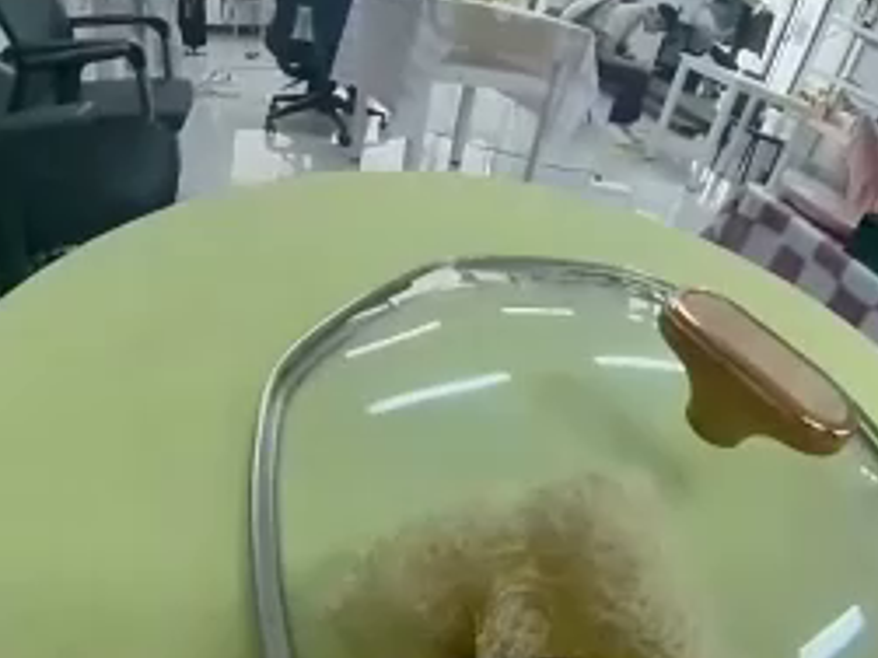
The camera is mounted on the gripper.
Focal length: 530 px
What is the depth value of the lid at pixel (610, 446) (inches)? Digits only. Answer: 8.4
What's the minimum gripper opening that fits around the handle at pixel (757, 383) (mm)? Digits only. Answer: 41
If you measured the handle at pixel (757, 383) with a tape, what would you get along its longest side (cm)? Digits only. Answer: 6.5
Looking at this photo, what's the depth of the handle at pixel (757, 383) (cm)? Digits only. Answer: 14.8
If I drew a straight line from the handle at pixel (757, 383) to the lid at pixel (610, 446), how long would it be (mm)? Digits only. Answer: 76
